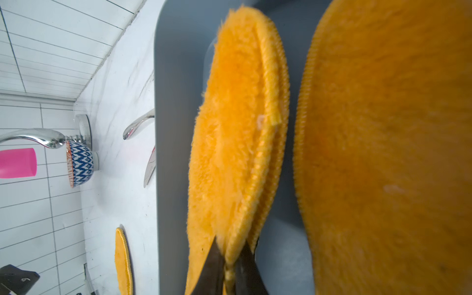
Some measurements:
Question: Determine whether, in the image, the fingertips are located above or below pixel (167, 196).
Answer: below

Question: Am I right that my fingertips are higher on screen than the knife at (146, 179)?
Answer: no

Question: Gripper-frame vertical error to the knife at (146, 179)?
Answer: down: 61 mm

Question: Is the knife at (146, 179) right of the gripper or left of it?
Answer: left

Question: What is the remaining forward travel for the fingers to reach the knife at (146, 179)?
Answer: 135 mm

